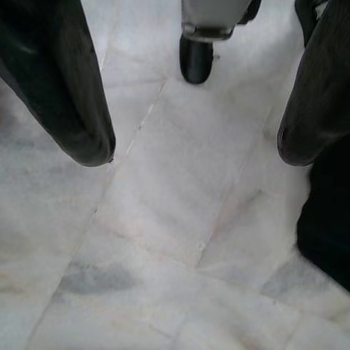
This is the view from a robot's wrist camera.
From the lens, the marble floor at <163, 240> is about 69.0 cm away.
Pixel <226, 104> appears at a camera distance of 64.7 cm.
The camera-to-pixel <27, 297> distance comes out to 72.0 cm.
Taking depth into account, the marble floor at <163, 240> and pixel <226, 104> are 34.2 cm apart.
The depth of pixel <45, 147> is 69.3 cm.
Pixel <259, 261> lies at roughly 70.0 cm from the camera.
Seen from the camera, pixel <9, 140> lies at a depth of 69.5 cm.
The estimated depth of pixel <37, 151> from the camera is 69.3 cm.
